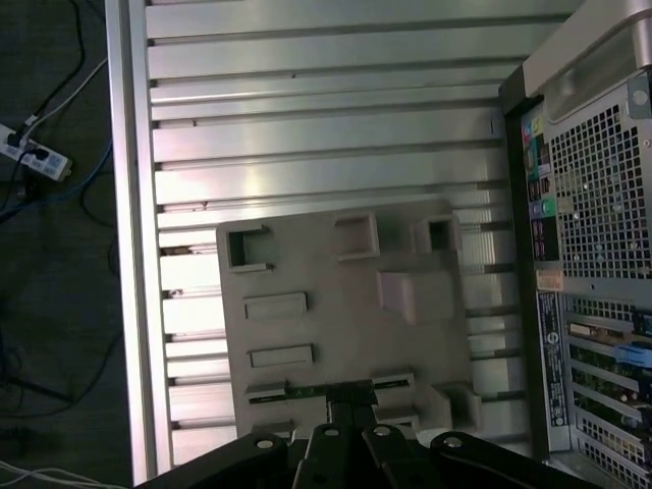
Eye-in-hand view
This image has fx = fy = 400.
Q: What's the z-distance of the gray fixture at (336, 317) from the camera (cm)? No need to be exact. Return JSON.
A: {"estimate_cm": 36}
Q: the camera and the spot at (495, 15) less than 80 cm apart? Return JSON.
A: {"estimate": true}
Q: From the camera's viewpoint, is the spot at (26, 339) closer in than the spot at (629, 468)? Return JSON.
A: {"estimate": false}
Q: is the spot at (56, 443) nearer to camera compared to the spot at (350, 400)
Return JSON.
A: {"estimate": false}
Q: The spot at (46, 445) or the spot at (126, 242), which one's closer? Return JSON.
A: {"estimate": "spot at (126, 242)"}
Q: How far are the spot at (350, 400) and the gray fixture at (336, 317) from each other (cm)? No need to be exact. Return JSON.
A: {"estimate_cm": 22}
